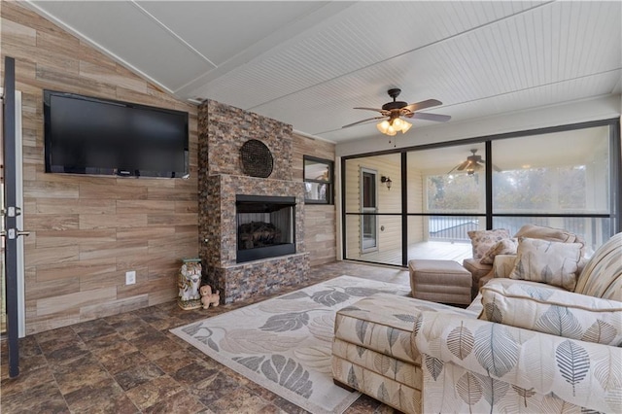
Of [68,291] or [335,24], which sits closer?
[335,24]

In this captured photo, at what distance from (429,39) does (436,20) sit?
23 centimetres

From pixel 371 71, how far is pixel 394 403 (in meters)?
2.91

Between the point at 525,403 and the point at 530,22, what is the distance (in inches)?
105

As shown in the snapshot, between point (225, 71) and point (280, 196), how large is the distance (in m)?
1.89

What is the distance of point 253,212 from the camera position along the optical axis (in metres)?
4.30

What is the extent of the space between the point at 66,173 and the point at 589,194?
6.13 meters

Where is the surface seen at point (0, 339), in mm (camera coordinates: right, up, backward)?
(-2649, -1132, -2445)

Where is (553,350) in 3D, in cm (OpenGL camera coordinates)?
(83, -49, -99)

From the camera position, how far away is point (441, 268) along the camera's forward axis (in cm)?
330

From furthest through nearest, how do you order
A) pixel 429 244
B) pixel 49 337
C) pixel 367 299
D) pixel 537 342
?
1. pixel 429 244
2. pixel 49 337
3. pixel 367 299
4. pixel 537 342

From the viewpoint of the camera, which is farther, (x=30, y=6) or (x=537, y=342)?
(x=30, y=6)

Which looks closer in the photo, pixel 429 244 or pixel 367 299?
pixel 367 299

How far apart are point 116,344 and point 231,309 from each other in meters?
1.12

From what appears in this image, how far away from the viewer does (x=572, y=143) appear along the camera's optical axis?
13.2ft

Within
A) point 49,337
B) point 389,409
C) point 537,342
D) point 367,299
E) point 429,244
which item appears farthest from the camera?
point 429,244

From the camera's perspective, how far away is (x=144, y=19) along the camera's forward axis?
2.49 meters

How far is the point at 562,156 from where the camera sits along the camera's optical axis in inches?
160

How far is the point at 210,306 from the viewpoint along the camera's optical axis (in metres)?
3.36

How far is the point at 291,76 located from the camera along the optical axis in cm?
318

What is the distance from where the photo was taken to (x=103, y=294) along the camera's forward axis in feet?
9.93

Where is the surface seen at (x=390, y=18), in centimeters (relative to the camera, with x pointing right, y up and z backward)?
(62, 148, -225)

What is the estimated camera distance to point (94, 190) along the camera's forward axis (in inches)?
117
